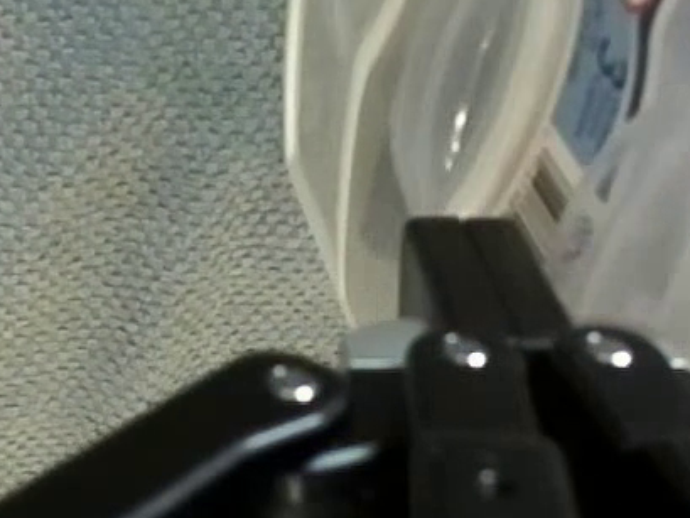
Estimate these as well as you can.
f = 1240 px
estimated depth of the point at x=517, y=508: 97 millimeters
estimated depth of the point at x=478, y=485: 100 millimeters
estimated depth of the point at x=282, y=14: 292 millimeters
